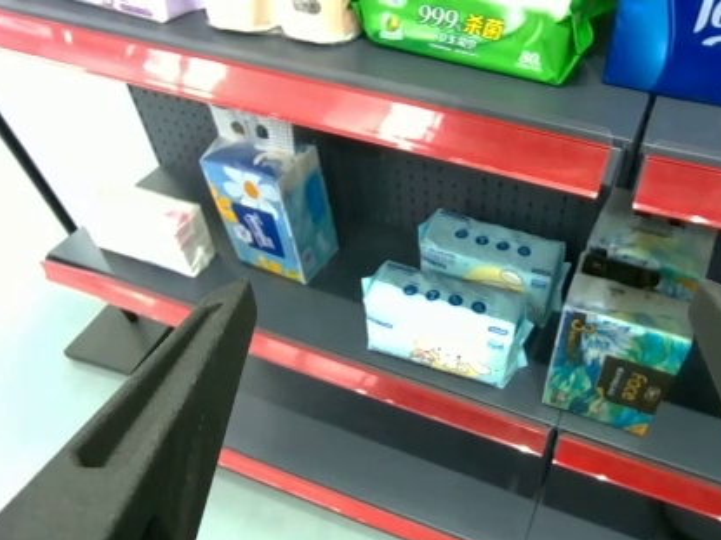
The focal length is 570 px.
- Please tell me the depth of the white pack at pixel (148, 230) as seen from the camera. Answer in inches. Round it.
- 33 in
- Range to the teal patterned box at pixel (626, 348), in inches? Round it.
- 23 in
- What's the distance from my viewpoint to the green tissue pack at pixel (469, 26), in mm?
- 458 mm
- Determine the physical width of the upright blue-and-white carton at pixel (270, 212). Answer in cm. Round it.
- 16 cm
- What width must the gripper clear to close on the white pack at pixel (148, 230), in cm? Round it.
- 11 cm
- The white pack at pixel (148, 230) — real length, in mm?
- 205 mm
